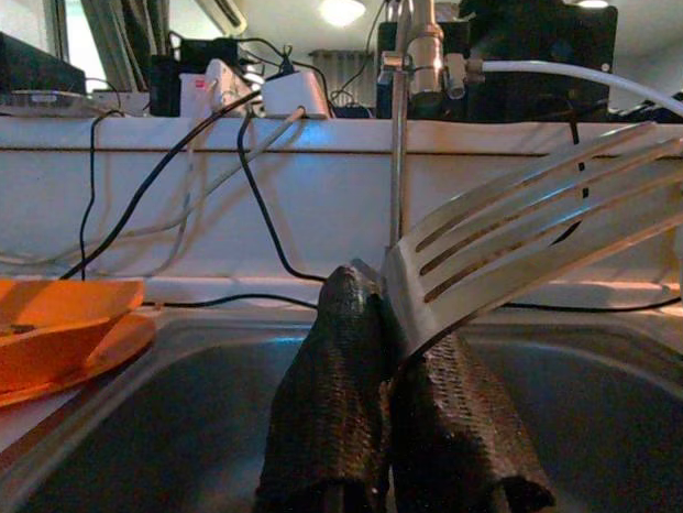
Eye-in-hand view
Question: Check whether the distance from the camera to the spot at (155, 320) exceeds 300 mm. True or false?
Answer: True

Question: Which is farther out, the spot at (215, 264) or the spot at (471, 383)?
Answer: The spot at (215, 264)

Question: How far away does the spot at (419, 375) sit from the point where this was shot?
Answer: Approx. 66 mm

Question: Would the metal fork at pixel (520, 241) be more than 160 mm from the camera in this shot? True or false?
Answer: False

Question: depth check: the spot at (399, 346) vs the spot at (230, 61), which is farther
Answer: The spot at (230, 61)

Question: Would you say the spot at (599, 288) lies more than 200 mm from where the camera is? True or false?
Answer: True

